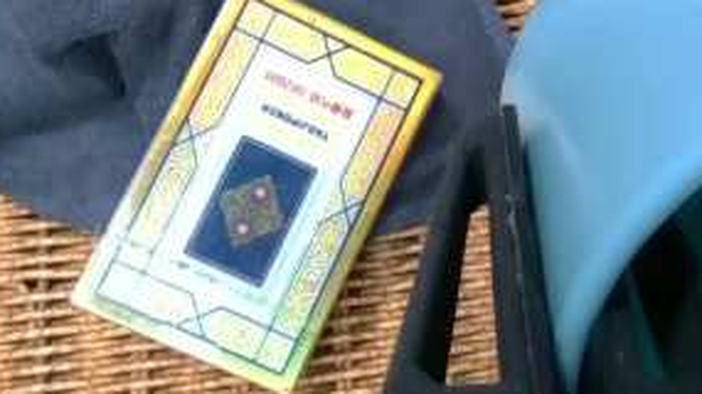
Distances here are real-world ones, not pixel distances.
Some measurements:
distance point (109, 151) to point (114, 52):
0.029m
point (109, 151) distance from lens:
0.239m
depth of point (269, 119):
0.216m
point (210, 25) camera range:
0.223m
